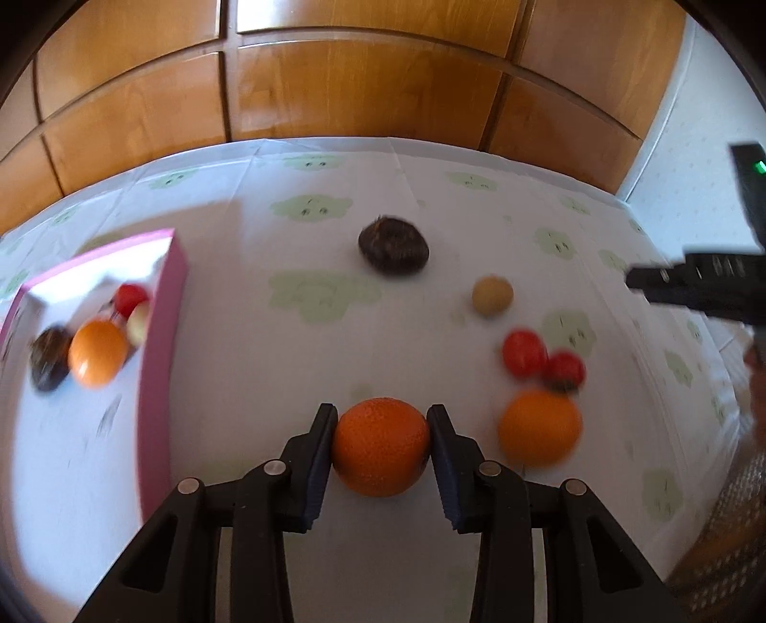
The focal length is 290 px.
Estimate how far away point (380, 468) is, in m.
0.09
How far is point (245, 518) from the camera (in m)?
0.05
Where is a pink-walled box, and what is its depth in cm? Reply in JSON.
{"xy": [163, 336], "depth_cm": 12.2}
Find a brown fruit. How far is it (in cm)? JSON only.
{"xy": [492, 296], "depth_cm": 16.9}
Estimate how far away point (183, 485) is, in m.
0.06
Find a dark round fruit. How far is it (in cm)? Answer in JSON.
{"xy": [393, 252], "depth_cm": 17.4}
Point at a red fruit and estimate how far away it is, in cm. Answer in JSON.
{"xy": [129, 297], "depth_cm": 12.0}
